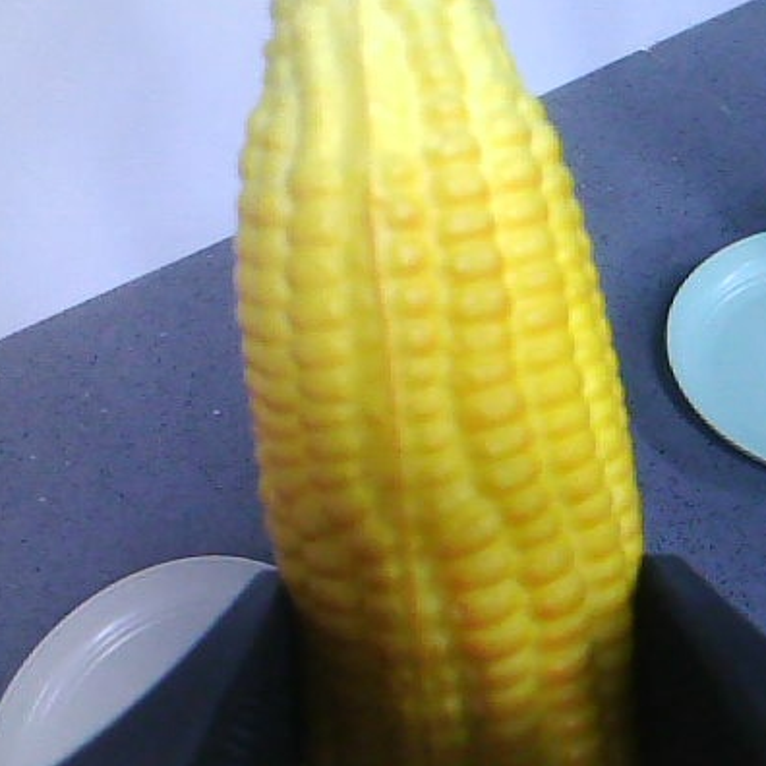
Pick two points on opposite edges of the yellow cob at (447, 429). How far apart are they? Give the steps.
Physical size ≈ 4.1 cm
Edges: (259, 454), (623, 406)
Apparent size = √((623 - 259)² + (454 - 406)²) = 367 px
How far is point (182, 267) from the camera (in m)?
0.701
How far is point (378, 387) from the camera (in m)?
0.094
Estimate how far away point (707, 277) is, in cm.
61.2
